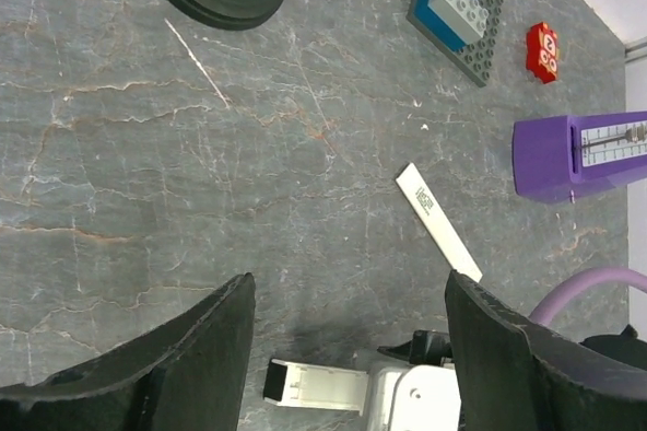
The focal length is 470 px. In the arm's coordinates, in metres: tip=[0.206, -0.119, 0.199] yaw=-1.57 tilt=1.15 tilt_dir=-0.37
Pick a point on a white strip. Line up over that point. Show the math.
White strip: at (410, 182)
Going straight down, the gripper lands at: (159, 292)
Offset right in the picture ≈ 0.221 m
Offset up in the picture ≈ 0.105 m
Picture right, in the arm's axes = (cos(yaw), sin(yaw)) = (cos(-1.57), sin(-1.57)) = (0.001, -1.000)
Picture up, in the arm's axes = (-sin(yaw), cos(yaw)) = (1.000, 0.001)
Move = offset right × picture right + offset up × picture up = 0.221 × (0.001, -1.000) + 0.105 × (1.000, 0.001) = (0.105, -0.221) m
Target = tip + move = (0.206, -0.119) + (0.105, -0.221) = (0.311, -0.340) m
Length of the move = √(0.105² + (-0.221)²) = 0.245 m
Lined up to begin with (within 0.02 m)? 0.245 ≥ 0.02, so no
